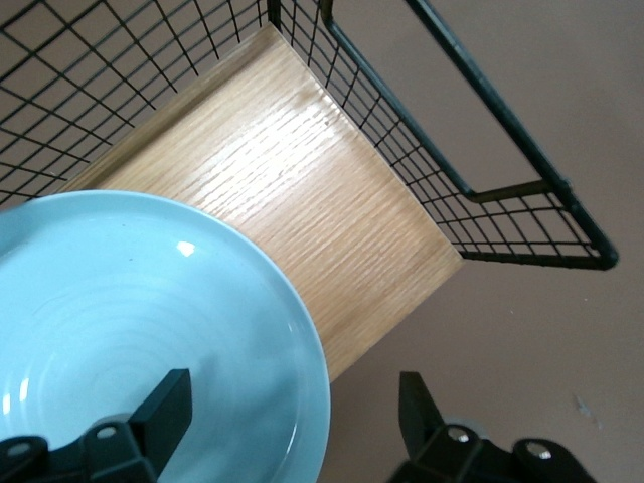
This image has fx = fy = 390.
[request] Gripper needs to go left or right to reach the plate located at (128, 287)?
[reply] left
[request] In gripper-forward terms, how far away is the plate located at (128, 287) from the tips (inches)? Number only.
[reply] 0.6
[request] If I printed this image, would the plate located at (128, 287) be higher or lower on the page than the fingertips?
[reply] higher
